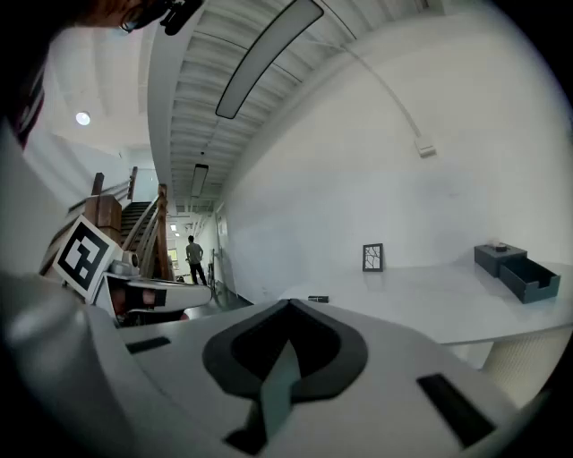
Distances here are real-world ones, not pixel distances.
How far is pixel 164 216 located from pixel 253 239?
69.88 inches

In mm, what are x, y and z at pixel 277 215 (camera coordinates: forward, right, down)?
(1334, -118, -172)

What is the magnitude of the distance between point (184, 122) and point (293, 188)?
1620 millimetres

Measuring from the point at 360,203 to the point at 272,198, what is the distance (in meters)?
0.90

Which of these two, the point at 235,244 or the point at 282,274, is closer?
the point at 282,274

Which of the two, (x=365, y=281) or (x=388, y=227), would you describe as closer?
(x=365, y=281)

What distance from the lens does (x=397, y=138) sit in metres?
0.52

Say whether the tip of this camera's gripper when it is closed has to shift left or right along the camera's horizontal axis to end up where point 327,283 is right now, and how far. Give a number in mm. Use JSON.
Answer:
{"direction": "right", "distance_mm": 201}

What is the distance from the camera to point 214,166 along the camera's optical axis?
214.2 centimetres

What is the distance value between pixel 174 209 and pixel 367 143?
4.49 m

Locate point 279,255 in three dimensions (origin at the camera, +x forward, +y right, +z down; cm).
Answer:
(134.4, -9.2, 23.3)

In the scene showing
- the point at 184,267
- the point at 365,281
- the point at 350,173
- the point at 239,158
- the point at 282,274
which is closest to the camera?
the point at 365,281

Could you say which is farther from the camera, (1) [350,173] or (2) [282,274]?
(2) [282,274]

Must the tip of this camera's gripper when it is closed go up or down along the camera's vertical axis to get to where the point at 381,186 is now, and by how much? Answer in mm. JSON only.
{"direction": "up", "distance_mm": 301}

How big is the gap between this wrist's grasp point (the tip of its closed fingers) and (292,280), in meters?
1.18

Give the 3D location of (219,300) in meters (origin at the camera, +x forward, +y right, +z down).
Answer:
(2.503, -1.462, 1.436)

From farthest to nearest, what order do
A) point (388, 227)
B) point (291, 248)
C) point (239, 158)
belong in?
point (239, 158) → point (291, 248) → point (388, 227)

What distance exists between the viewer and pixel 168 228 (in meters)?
3.21

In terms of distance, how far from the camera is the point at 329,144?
2.745 ft

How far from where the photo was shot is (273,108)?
1290mm

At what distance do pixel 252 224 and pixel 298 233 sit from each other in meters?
0.86

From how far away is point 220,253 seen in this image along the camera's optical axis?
315.4cm

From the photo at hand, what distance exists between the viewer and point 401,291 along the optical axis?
358 millimetres

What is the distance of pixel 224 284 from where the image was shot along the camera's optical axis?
3.42 meters

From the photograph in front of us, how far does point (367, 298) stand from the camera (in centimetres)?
39.2

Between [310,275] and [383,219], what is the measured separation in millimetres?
673

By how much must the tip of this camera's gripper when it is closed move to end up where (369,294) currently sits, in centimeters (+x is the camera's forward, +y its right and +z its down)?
(30.6, 29.1, 16.8)
